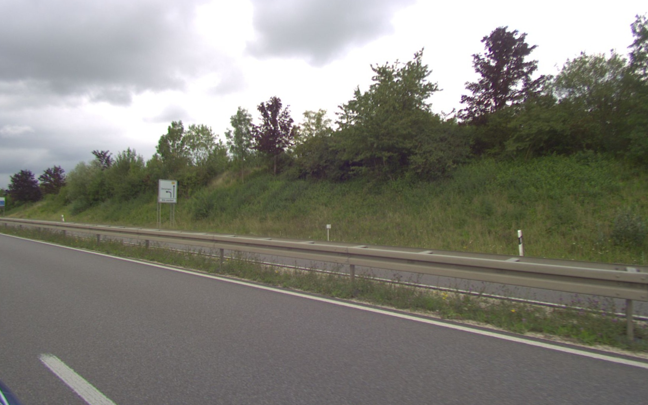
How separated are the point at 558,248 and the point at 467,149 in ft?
33.1

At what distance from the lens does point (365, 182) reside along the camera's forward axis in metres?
28.8

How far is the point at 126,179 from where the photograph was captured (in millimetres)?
50433

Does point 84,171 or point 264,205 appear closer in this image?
point 264,205

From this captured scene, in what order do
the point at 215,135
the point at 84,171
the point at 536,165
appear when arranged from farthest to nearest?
the point at 84,171, the point at 215,135, the point at 536,165

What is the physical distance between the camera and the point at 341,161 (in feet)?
96.2

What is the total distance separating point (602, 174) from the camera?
754 inches

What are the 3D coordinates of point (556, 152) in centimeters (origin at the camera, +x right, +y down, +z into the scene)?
(1369, -284, 2365)

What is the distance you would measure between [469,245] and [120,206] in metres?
46.3

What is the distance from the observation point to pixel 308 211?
92.4ft

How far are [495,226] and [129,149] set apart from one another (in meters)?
51.6

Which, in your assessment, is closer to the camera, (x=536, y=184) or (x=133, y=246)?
(x=133, y=246)

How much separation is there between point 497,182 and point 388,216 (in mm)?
6284

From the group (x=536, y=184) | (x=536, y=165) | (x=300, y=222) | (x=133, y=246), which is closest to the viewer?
(x=133, y=246)

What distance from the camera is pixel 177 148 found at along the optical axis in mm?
44503

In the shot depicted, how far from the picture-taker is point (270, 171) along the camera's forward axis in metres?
41.2

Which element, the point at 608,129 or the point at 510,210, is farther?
the point at 608,129

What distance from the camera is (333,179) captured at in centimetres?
2973

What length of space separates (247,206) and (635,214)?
84.5 ft

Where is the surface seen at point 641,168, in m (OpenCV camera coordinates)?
(15.07, -1.59, 19.19)

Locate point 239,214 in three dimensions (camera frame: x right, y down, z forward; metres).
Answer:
(-7.01, 0.94, 32.39)

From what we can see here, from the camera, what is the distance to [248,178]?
4044cm

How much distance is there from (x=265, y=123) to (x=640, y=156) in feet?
88.6
